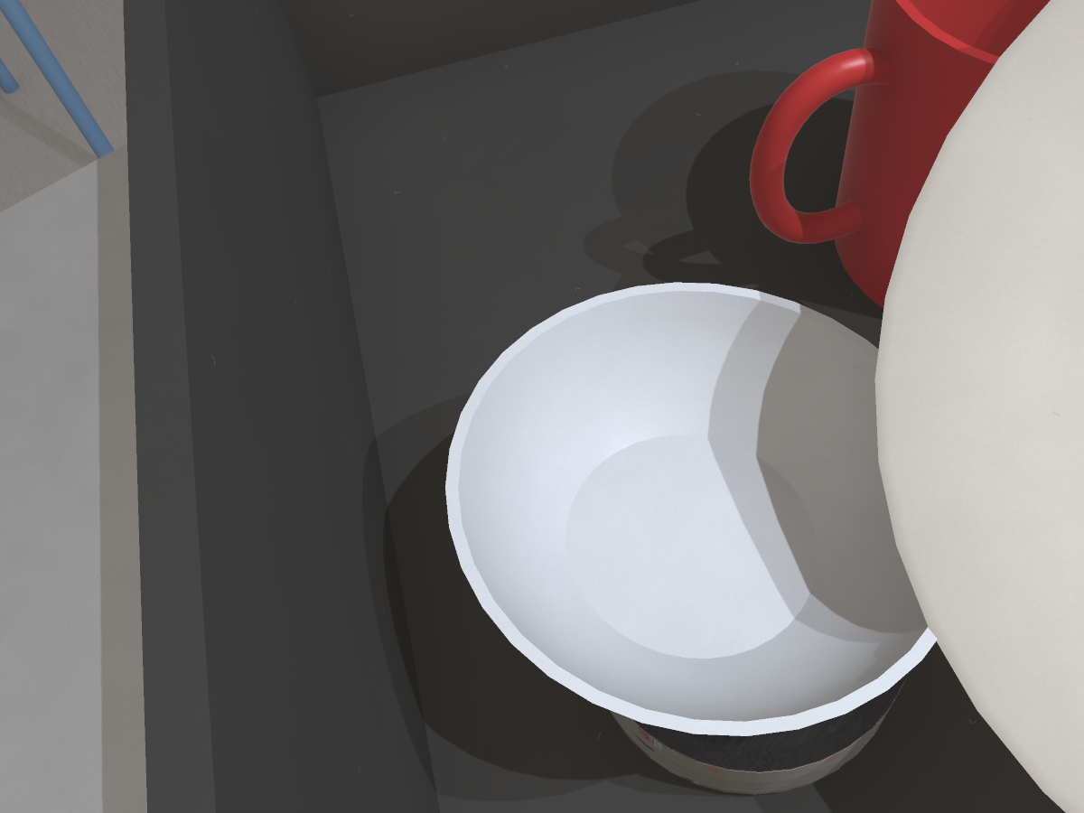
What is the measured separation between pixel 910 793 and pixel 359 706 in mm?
149

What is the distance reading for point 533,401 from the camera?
27.9cm

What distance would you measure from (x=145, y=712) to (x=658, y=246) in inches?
10.92

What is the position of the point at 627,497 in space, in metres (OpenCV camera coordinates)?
(0.023, 0.024, 0.282)

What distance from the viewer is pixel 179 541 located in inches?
5.91

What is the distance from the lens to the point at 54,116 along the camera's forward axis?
1.866m

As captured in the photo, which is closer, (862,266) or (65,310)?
(862,266)

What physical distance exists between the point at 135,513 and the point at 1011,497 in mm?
266

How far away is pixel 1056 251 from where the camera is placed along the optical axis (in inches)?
9.04

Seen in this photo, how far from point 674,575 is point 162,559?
0.150 metres

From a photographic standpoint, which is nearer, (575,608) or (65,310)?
(575,608)

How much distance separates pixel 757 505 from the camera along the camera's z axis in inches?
11.06

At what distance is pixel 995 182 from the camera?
9.12 inches

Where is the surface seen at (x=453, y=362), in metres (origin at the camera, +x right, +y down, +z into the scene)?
(-0.030, -0.015, 0.365)

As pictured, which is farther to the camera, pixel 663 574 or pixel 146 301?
pixel 663 574

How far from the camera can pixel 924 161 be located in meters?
0.296

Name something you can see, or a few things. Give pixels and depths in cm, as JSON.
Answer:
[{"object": "bowl", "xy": [687, 510], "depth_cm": 28.0}]

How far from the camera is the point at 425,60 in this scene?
1.441ft
